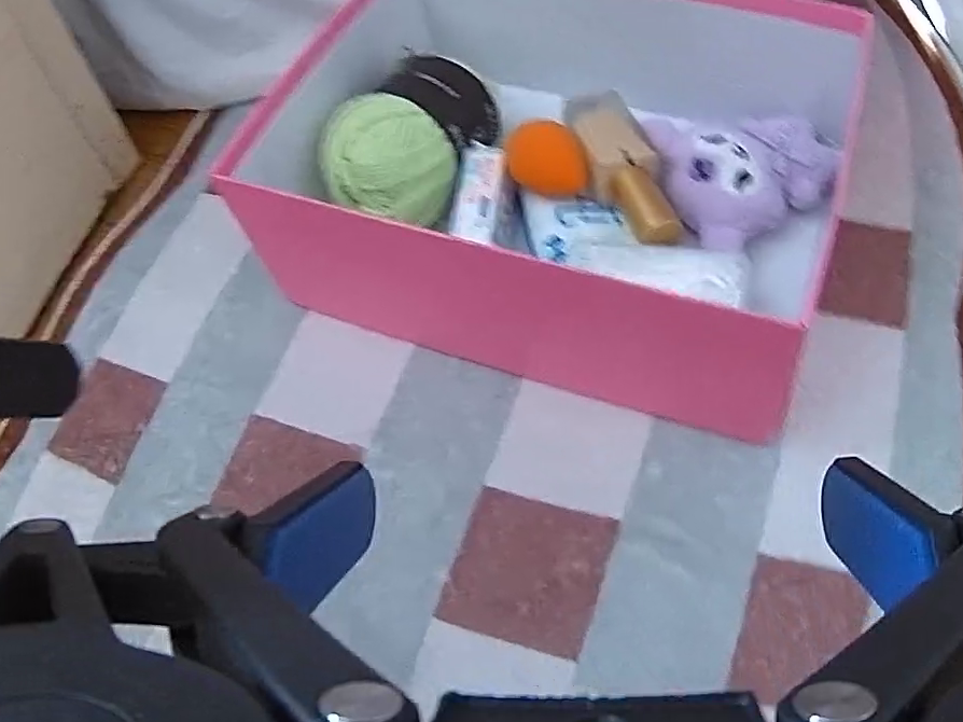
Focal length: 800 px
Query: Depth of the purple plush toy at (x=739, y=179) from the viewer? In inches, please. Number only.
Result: 16.6
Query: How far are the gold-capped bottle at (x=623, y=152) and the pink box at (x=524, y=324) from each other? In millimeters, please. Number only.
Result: 117
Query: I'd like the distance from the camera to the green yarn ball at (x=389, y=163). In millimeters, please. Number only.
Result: 405
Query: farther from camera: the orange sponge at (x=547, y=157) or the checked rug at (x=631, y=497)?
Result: orange sponge
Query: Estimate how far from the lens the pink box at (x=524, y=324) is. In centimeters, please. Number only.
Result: 35.3
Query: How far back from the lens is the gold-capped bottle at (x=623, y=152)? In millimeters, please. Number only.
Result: 417
